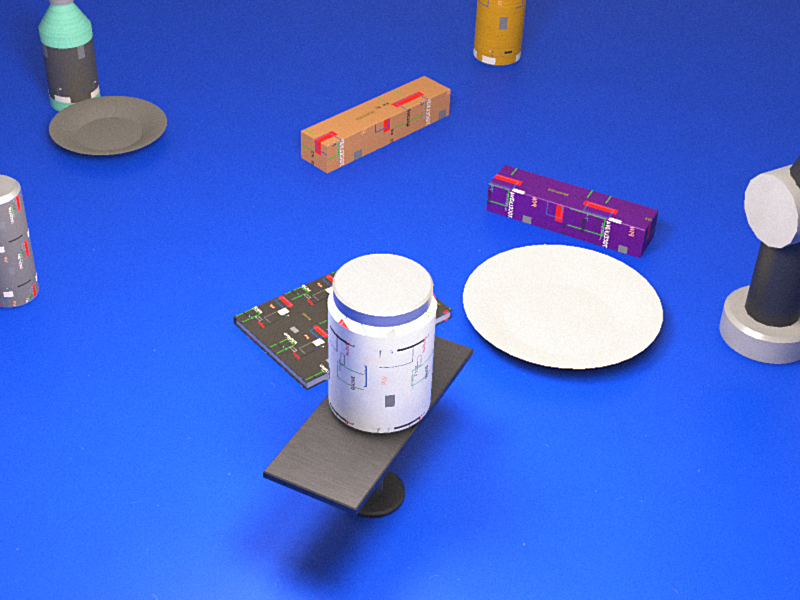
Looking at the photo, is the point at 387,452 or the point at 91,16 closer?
the point at 387,452

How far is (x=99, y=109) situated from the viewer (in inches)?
63.41

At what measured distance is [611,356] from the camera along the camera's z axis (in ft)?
4.110

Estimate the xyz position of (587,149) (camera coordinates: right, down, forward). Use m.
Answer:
(0.235, -0.189, 1.592)

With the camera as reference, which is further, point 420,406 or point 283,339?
point 283,339

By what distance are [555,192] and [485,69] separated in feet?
1.213

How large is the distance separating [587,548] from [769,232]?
0.356m

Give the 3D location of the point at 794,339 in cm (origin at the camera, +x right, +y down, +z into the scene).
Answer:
(39.0, 3.9, 125.6)

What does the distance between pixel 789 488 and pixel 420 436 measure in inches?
13.23

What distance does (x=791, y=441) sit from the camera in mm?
1190

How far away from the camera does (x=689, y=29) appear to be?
1.867m

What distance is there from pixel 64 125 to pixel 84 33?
11.6 centimetres

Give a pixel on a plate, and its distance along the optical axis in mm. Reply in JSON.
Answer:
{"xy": [108, 125], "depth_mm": 1593}

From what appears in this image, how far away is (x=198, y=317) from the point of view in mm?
1306

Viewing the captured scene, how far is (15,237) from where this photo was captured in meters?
1.259

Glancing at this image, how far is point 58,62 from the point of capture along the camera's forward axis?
5.175ft

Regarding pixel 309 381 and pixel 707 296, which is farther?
pixel 707 296

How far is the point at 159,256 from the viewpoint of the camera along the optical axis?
1387 mm
